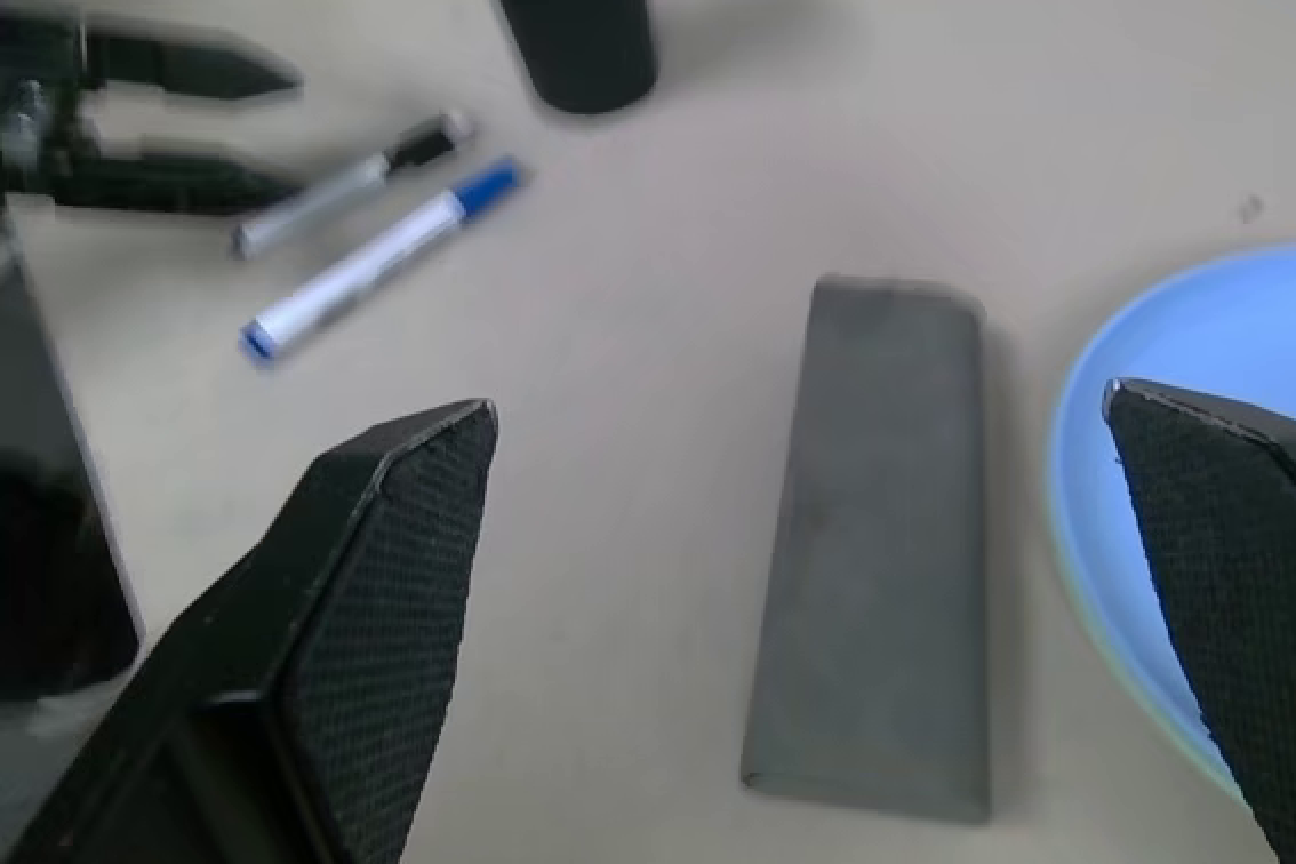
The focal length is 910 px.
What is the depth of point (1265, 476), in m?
0.075
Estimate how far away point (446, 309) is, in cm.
34.1
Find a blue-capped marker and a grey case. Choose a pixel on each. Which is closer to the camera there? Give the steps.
Blue-capped marker: at (348, 280), depth ≈ 34.7 cm
Grey case: at (865, 718), depth ≈ 22.1 cm
Comparison: 22.1 < 34.7
Answer: grey case
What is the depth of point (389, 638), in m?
0.072
